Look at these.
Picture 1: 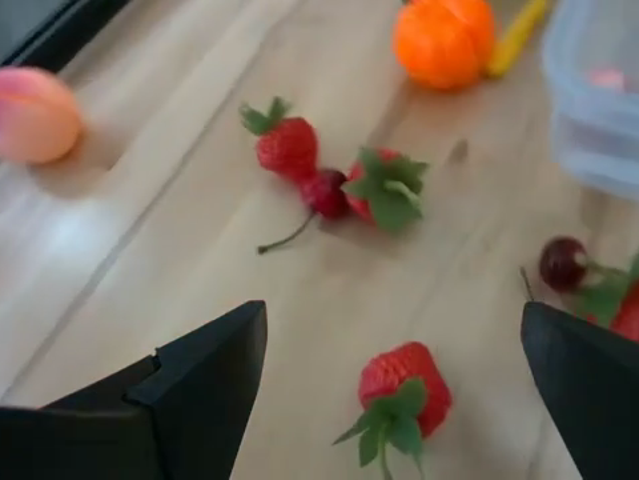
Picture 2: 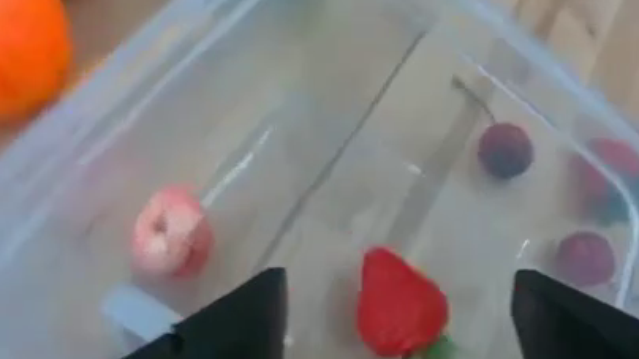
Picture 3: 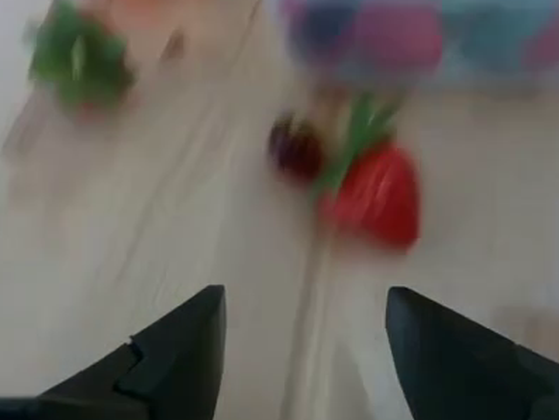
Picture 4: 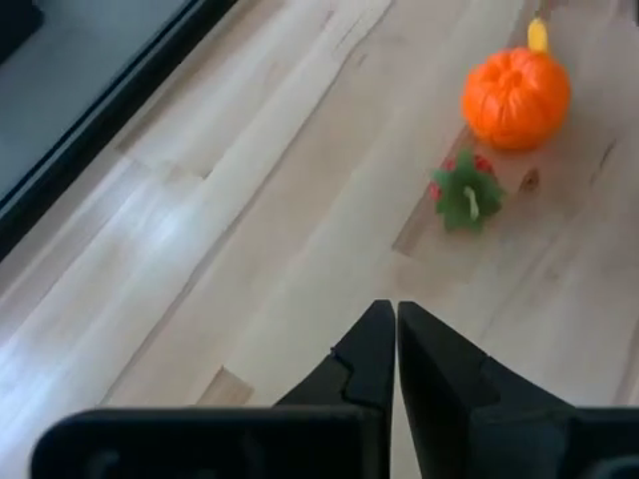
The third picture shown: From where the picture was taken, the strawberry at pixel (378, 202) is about 5 inches away.
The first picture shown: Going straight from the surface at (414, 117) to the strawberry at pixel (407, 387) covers 6 inches.
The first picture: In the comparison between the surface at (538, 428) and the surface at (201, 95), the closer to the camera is the surface at (538, 428).
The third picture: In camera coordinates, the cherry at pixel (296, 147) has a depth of 6 inches.
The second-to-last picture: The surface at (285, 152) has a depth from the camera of 6 inches.
